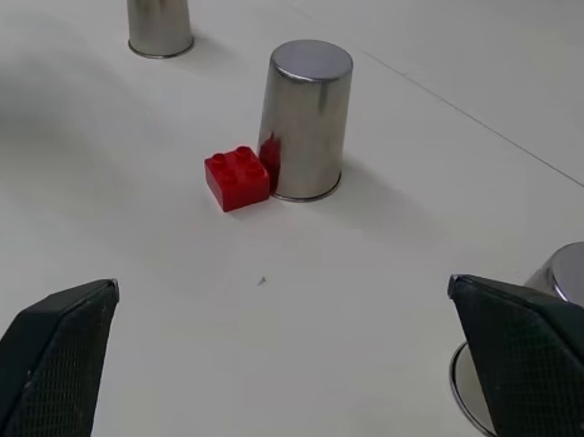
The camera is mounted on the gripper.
Operator: 10 millimetres of clearance, enough for the block at 237,179? Yes or no?
Robot: no
Operator: How far does the block at 237,179 lie from the point of view of this shot? A rough figure will do. Write numbers in words.
Robot: two hundred eighty-nine millimetres
